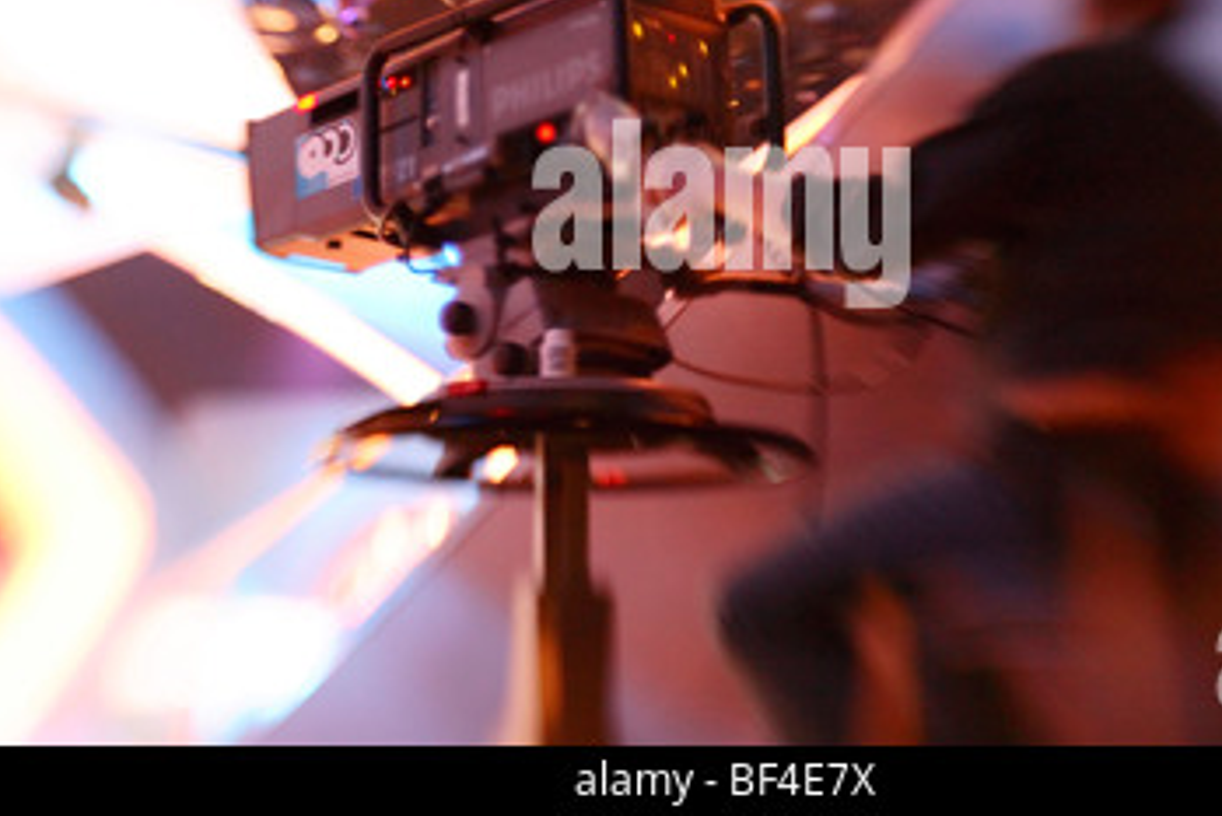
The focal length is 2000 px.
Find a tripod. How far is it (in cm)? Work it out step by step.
Position in the image: (575, 453)
Edges: (561, 274), (596, 744)
Size in the image = sqrt((596 - 561)^2 + (744 - 274)^2) = 471 px
Real size ≈ 58.5 cm
Depth = focal length * real size / size in the image = 2000 * 58.5 / 471 = 248.4 cm
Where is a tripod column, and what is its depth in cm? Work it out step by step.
Position in the image: (568, 583)
Edges: (554, 334), (575, 744)
Size in the image = sqrt((575 - 554)^2 + (744 - 334)^2) = 411 px
Real size ≈ 49.8 cm
Depth = focal length * real size / size in the image = 2000 * 49.8 / 411 = 242.3 cm
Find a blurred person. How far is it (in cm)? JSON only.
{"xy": [1062, 341], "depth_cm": 274.0}
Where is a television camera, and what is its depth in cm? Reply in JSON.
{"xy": [481, 201], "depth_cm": 256.4}
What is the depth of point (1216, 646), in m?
2.706
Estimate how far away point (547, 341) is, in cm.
249.1
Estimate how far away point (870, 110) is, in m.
3.370
